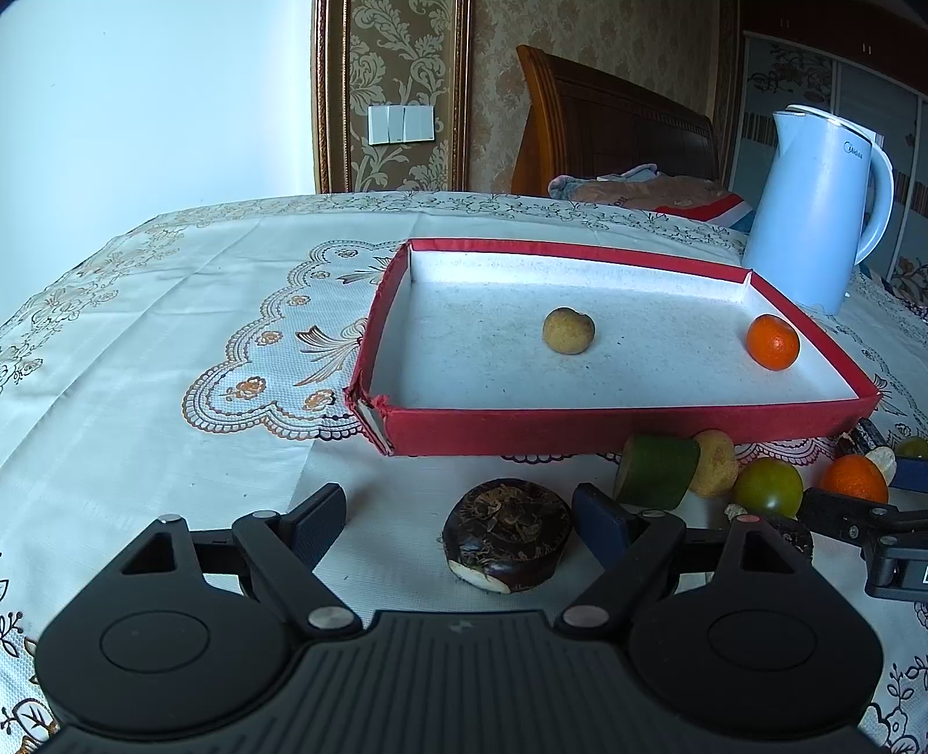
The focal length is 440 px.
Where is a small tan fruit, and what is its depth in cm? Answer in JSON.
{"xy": [569, 330], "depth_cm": 23.9}
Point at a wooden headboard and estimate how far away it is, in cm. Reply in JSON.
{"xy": [608, 134], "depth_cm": 124.5}
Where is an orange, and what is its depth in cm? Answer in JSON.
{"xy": [772, 343], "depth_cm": 24.2}
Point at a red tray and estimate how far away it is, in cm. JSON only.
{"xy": [579, 432], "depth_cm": 17.3}
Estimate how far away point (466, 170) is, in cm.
108.6
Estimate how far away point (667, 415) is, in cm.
16.9
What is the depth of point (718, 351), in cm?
26.7
